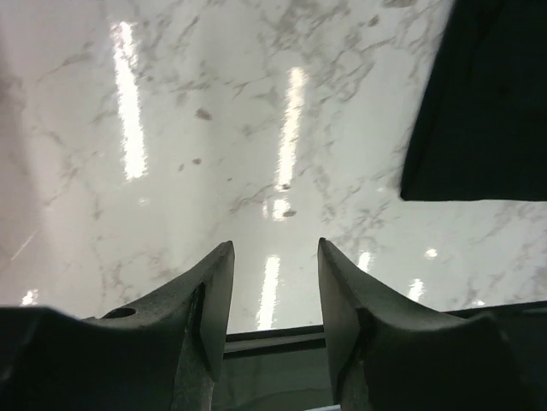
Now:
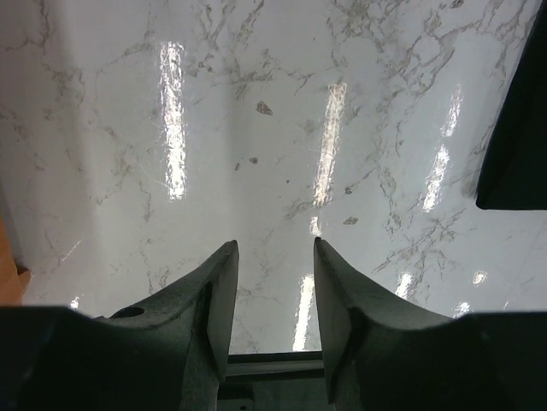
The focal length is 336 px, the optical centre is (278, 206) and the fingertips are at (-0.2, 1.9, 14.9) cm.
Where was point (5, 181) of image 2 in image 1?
out of view
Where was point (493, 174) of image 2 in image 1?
[412, 170]
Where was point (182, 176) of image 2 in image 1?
[128, 177]
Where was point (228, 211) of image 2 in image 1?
[175, 208]
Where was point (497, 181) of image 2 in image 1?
[415, 176]
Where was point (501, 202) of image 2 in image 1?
[420, 194]
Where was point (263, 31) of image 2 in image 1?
[199, 44]
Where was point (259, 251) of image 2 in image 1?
[206, 242]
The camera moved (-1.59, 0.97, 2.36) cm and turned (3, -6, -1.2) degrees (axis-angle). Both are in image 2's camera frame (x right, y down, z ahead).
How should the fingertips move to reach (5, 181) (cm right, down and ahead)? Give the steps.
Match in image 1: out of view, so can't triangulate
Depth ≈ 20.6 cm
Right of the camera ≈ -17.0 cm
Down from the camera ≈ -1.5 cm
From the fingertips = (right, down, depth) - fingertips = (-17.0, -1.5, 20.6) - (-0.2, 1.9, 14.9) = (-16.8, -3.4, 5.7) cm
Would closing now pinch that exact spot? no
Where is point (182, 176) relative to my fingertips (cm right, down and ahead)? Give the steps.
Match in image 1: (128, 177)
Lens distortion: small
Without the rotation = (128, 177) rotated by (-3, 6, 1.2) degrees = (169, 193)
Shift in y = 193 - 176 = 17 px
Pixels from centre = 193 - 206 = -13 px
Depth = (focal length * move down - pixels from centre * move ahead) / shift = (336 * 0.97 - (-13) * 2.36) / 17 = (325.92 - (-30.68)) / 17 = 356.6 / 17 = 21.0 cm
Right of the camera = (x - centre x) * depth / focal length = (182 - 278) * 21.0 / 336 = -6.0 cm
Down from the camera = (y - centre y) * depth / focal length = (176 - 206) * 21.0 / 336 = -1.9 cm
From the fingertips = (right, down, depth) - fingertips = (-6.0, -1.9, 21.0) - (-0.2, 1.9, 14.9) = (-5.8, -3.8, 6.1) cm
Would closing now pinch that exact spot? no
